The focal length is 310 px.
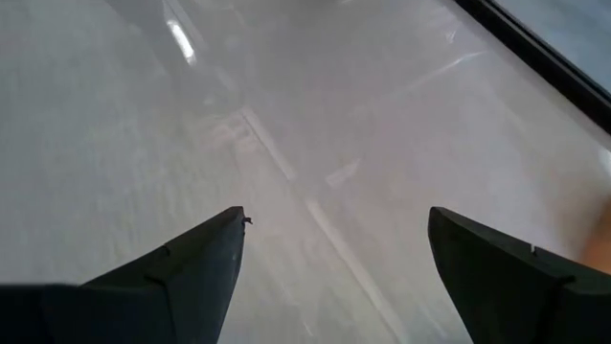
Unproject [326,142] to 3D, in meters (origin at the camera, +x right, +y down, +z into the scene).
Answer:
(0.020, -0.028, 0.298)

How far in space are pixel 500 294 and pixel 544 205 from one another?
277mm

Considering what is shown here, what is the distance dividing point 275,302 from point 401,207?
0.133 metres

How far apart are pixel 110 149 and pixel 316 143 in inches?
7.37

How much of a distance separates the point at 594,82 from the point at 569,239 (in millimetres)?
189

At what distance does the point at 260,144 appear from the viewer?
292mm

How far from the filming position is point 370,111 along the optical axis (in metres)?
0.318

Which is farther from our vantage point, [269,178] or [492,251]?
[269,178]

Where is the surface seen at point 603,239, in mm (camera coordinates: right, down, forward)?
(253, 57, 262)

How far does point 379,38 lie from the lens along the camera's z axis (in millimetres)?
366

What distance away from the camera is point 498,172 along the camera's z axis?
0.298 m

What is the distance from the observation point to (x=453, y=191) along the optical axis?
0.286m

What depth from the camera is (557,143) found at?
0.320m

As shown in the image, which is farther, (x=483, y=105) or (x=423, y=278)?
(x=483, y=105)

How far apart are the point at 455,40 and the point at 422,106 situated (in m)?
0.119

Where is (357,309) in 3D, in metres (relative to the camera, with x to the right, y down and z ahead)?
(0.040, 0.104, 0.236)

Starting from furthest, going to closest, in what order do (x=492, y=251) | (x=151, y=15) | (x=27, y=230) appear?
(x=151, y=15) → (x=27, y=230) → (x=492, y=251)

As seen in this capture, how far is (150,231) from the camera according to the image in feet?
0.818

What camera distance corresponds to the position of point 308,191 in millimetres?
275

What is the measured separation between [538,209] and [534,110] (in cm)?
11.9

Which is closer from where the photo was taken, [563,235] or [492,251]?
[492,251]

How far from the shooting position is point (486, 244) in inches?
3.03

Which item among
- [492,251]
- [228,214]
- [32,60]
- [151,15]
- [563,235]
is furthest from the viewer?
[151,15]
